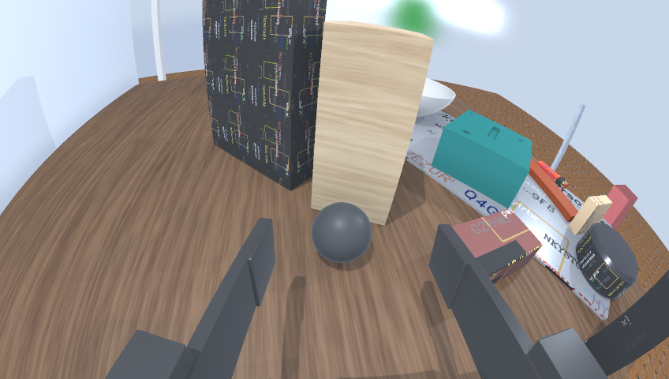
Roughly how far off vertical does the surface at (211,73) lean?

approximately 0°

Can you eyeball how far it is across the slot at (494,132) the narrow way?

approximately 0.4 inches

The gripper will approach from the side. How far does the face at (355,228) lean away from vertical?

approximately 52°

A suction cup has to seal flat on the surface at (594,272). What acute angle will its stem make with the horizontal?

approximately 0°

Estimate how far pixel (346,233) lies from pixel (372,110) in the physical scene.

approximately 3.0 inches

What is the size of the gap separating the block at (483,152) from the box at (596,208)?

approximately 3.4 inches

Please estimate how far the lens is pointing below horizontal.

approximately 38°

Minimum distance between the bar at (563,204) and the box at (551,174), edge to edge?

approximately 0.4 inches

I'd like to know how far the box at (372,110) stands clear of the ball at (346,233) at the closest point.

approximately 0.6 inches

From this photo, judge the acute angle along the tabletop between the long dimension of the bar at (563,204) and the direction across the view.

approximately 88°

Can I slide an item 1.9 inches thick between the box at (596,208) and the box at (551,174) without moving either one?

yes

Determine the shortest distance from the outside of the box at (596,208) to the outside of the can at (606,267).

approximately 0.4 inches

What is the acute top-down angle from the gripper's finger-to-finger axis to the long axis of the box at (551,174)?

approximately 68°

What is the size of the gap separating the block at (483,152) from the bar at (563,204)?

approximately 0.9 inches

